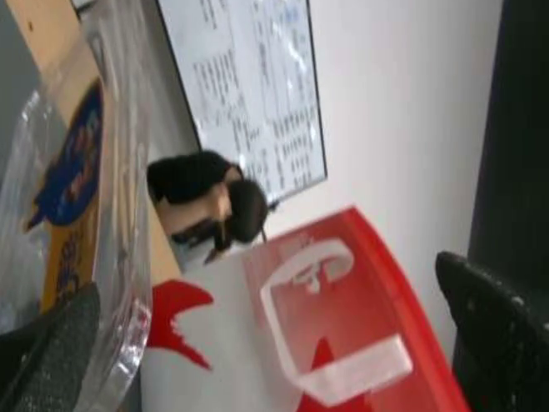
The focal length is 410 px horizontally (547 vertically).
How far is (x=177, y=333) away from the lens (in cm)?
43.5

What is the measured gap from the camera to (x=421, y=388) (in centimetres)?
34.5

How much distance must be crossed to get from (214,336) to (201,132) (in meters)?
2.451

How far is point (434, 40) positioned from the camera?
3093 millimetres

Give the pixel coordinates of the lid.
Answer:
[74,192]

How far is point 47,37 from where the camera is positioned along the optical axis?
44.3cm

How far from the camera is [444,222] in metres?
4.053

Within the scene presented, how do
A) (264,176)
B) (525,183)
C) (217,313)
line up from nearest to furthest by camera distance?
(217,313)
(264,176)
(525,183)

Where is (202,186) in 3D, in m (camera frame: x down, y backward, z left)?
(-0.068, -1.872, 0.340)

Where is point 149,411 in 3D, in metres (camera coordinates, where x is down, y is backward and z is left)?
(0.158, -0.395, 0.128)

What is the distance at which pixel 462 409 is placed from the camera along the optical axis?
0.337 meters

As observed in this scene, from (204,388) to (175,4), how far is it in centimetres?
225.2

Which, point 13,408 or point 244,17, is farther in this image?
point 244,17

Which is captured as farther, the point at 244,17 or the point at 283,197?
the point at 283,197

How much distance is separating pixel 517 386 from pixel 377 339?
0.288 metres

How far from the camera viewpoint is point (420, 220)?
3.926 m

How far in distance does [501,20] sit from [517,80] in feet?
1.428

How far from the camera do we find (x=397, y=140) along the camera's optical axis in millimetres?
3394
